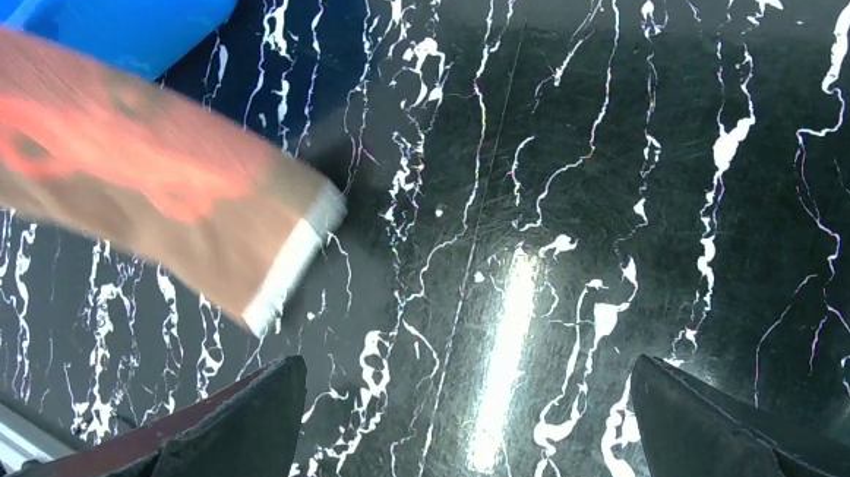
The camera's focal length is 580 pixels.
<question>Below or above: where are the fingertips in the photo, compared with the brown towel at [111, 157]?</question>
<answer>Below.</answer>
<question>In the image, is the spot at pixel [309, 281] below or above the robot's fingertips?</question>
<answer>Above.</answer>
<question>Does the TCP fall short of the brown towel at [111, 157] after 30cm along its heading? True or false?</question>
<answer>False.</answer>
